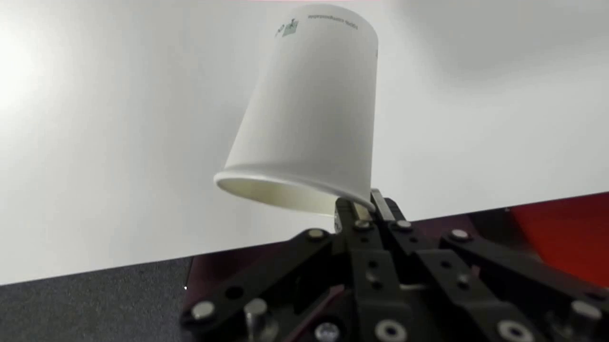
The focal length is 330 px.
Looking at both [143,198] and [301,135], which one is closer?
[301,135]

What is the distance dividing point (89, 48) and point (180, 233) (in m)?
0.204

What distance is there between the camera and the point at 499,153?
1.037 ft

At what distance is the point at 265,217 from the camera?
0.357 m

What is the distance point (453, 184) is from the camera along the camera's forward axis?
1.103ft

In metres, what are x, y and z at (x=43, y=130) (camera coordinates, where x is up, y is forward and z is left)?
(0.036, 0.297, 0.234)

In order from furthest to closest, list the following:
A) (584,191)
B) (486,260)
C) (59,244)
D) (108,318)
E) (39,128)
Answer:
(108,318), (59,244), (584,191), (39,128), (486,260)

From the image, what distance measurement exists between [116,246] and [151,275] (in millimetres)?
1431

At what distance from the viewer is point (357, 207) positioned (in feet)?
0.473

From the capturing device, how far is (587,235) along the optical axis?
0.384 metres

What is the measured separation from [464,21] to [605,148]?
0.666ft

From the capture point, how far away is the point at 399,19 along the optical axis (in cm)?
24.8

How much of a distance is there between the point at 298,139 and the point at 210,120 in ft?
0.596

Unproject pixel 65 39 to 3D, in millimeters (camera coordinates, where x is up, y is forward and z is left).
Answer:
(103, 254, 183)

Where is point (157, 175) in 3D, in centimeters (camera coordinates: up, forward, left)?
(-0.5, 32.6, 14.2)

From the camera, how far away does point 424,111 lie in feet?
0.954

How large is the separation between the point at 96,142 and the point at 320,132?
0.261m

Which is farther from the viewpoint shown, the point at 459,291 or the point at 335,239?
the point at 335,239

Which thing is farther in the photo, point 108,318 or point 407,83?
point 108,318

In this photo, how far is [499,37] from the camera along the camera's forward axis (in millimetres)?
256

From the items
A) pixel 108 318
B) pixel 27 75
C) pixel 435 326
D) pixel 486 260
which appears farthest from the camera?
pixel 108 318

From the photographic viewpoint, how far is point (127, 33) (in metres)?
0.252

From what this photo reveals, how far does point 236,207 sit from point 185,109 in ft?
0.384
